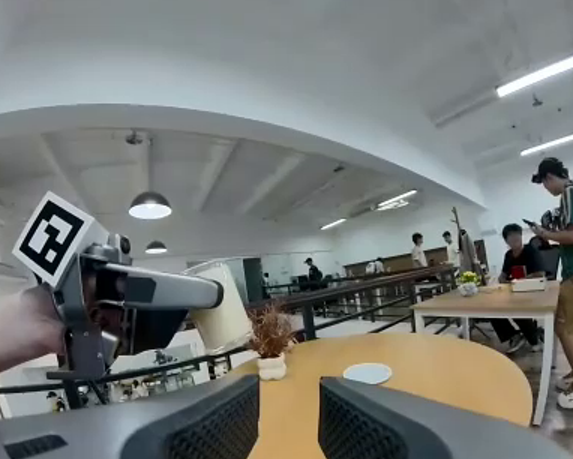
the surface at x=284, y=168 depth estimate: 5.14 metres
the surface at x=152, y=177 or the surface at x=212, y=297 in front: the surface at x=212, y=297
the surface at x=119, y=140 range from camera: 3.09 metres
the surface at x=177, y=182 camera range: 5.06 metres
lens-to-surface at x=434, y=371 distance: 0.52 metres
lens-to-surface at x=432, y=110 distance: 3.44 metres
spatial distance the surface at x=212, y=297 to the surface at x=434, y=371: 0.71 metres
